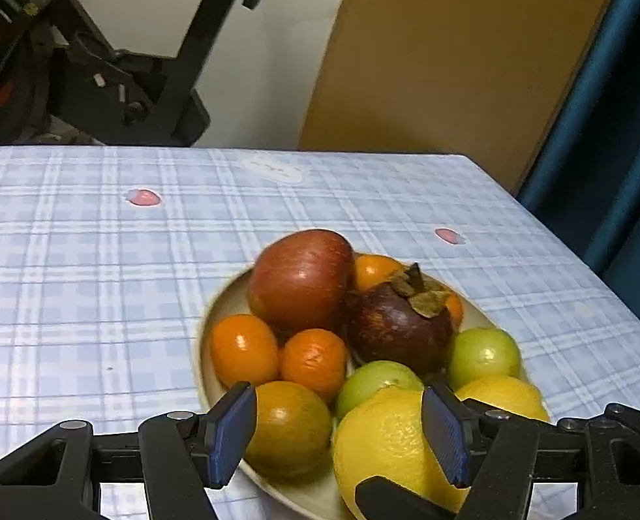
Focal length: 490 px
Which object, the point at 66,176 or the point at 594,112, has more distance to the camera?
point at 594,112
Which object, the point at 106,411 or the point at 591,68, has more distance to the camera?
point at 591,68
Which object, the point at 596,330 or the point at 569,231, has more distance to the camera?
point at 569,231
